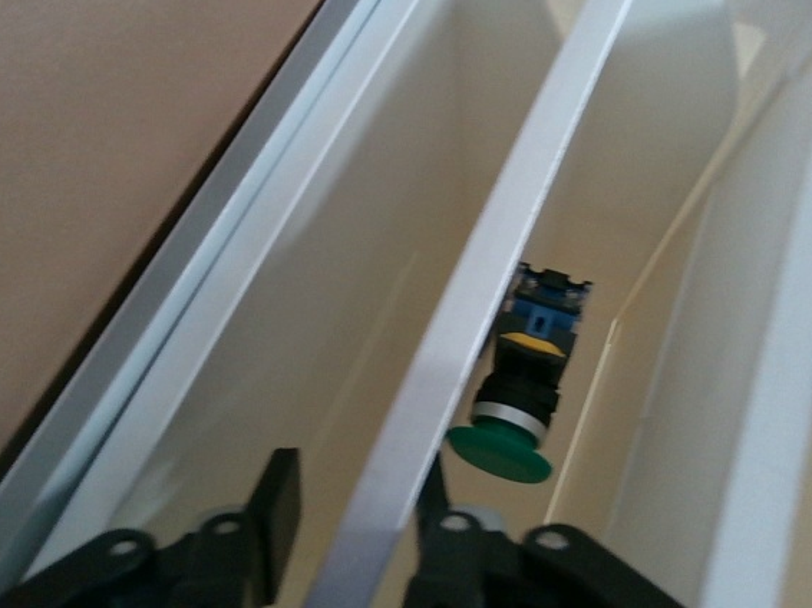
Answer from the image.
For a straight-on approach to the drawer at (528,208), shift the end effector 1.8 in right and 3.1 in up.
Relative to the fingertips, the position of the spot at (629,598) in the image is lower.
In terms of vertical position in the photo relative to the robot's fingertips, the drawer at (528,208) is further up.
